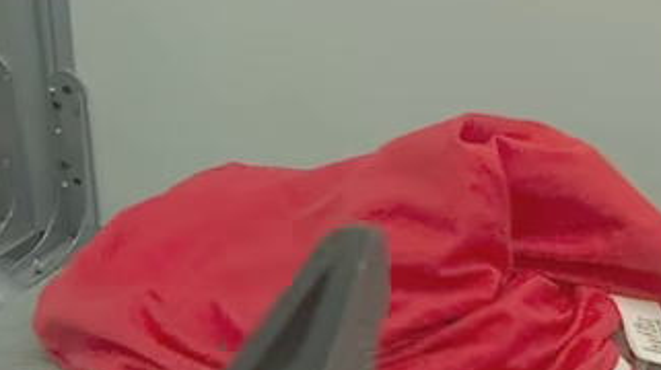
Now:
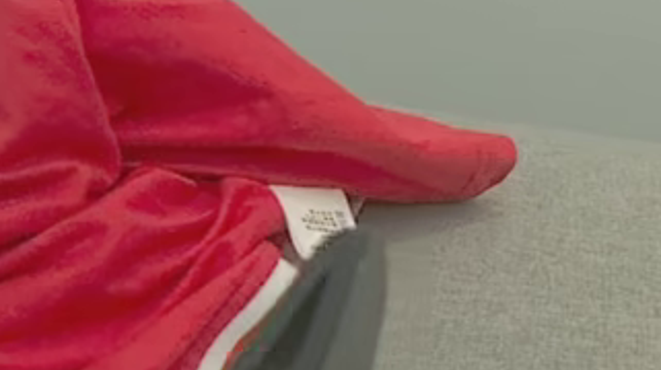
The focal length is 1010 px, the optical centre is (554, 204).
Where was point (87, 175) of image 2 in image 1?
[496, 276]
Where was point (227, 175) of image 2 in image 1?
[580, 284]
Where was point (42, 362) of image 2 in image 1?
out of view
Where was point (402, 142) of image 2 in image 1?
out of view
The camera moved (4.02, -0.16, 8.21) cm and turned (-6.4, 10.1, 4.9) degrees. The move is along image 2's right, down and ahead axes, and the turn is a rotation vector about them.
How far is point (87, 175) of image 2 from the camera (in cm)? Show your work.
In image 1: (496, 276)
Lens distortion: small
Corrected for the turn = (496, 276) rotated by (6.4, -10.1, -4.9) degrees = (316, 176)
Shift in x = 316 - 87 = 229 px
Pixels from centre = 316 - 554 = -238 px
Depth = (focal length · move right - pixels from centre · move ahead) / shift = (1010 · 4.02 - (-238) · 8.21) / 229 = (4060.2 - (-1953.98)) / 229 = 6014.18 / 229 = 26.3 cm
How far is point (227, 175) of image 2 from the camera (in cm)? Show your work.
In image 1: (580, 284)
Lens distortion: small
Corrected for the turn = (580, 284) rotated by (6.4, -10.1, -4.9) degrees = (403, 176)
Shift in x = 403 - 227 = 176 px
Pixels from centre = 403 - 554 = -151 px
Depth = (focal length · move right - pixels from centre · move ahead) / shift = (1010 · 4.02 - (-151) · 8.21) / 176 = (4060.2 - (-1239.71)) / 176 = 5299.91 / 176 = 30.1 cm
